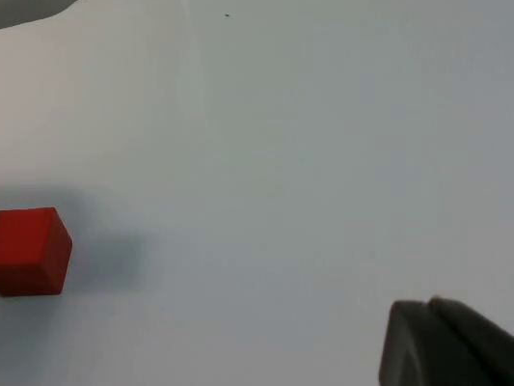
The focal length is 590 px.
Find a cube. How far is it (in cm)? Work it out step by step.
Position in the image: (24, 251)
Edges: (23, 210), (26, 295)
Apparent size = sqrt((26 - 23)^2 + (295 - 210)^2) = 85 px
Real size ≈ 6.7 cm
Depth = focal length * real size / apparent size = 590 * 6.7 / 85 = 46.5 cm
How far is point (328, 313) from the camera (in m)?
0.417
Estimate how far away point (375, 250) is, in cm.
44.5
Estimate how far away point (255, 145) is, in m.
0.536
